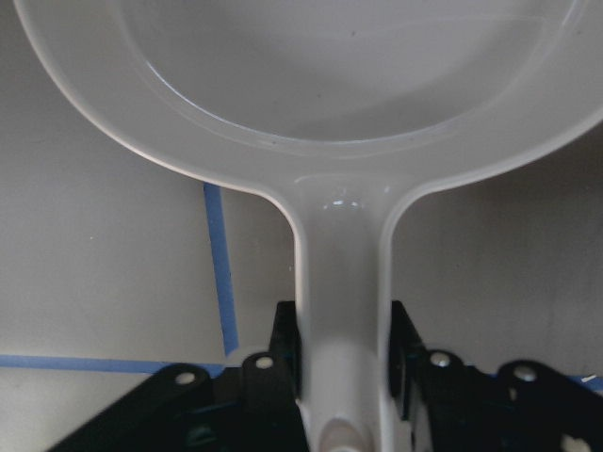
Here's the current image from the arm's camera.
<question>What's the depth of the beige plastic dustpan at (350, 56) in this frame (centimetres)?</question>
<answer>Roughly 16.9 centimetres from the viewpoint.</answer>
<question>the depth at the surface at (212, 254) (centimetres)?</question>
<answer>The depth is 24.9 centimetres.</answer>
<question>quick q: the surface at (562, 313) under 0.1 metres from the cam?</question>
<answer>Nope.</answer>
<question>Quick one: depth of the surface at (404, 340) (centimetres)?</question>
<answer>I'd say 12.3 centimetres.</answer>
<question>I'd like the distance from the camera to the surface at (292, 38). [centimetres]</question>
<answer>It's 16.9 centimetres away.</answer>
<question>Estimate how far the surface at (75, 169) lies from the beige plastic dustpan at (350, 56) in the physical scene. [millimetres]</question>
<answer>It's about 169 millimetres.</answer>
